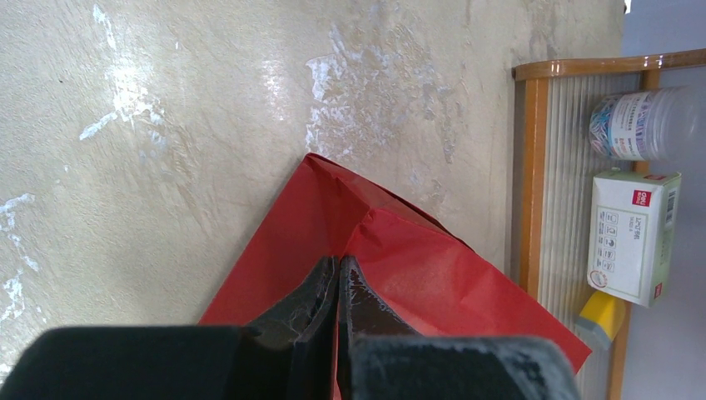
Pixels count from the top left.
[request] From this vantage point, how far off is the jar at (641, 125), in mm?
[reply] 275 mm
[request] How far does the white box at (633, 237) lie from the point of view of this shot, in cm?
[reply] 30.5 cm
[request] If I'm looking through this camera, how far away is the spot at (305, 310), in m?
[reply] 0.087 m
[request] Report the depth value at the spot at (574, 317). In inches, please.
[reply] 14.5 in
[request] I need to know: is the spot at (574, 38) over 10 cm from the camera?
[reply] yes
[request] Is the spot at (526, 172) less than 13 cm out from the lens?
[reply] no
